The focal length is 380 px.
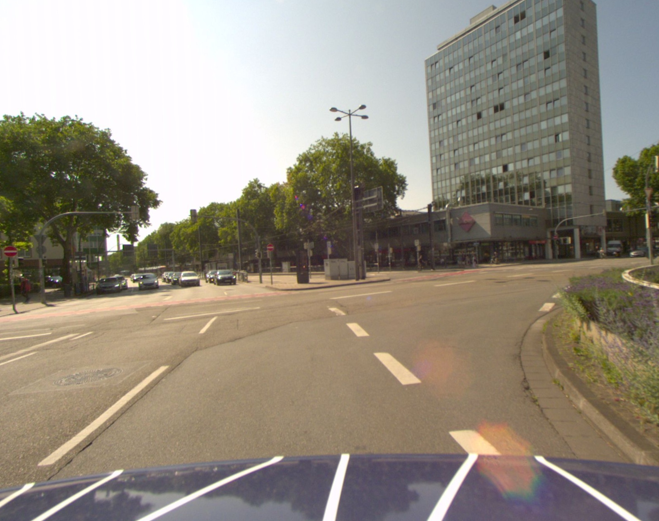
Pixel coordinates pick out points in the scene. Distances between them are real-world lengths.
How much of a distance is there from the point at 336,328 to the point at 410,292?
7946 mm

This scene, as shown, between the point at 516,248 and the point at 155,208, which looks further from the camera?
the point at 516,248

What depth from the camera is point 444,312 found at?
430 inches

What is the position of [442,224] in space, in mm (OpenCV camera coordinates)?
(19665, -6089, 64448)

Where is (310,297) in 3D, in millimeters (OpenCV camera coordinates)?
(-826, 1736, 17479)

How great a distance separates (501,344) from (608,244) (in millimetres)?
72792

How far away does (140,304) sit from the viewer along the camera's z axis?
2026 centimetres

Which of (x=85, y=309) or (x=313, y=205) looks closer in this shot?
(x=85, y=309)

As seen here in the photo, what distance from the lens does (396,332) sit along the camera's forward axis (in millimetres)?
8485

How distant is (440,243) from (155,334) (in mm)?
53175

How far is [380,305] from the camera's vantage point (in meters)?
12.9

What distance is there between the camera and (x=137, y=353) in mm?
7858

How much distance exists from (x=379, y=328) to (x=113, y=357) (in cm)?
569

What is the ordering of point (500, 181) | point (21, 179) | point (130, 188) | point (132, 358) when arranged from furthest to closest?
1. point (500, 181)
2. point (130, 188)
3. point (21, 179)
4. point (132, 358)

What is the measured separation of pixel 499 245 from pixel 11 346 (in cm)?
5593

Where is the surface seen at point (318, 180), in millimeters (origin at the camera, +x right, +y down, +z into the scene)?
(-1607, -13805, 65875)

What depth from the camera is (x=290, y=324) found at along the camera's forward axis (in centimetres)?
1023

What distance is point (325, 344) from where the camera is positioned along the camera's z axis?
303 inches

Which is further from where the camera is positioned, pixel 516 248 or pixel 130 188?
pixel 516 248

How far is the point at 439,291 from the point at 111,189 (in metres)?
37.4

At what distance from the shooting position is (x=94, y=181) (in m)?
40.4

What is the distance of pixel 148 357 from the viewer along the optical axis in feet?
24.6

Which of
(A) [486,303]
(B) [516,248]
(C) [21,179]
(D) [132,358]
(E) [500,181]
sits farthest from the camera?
(E) [500,181]
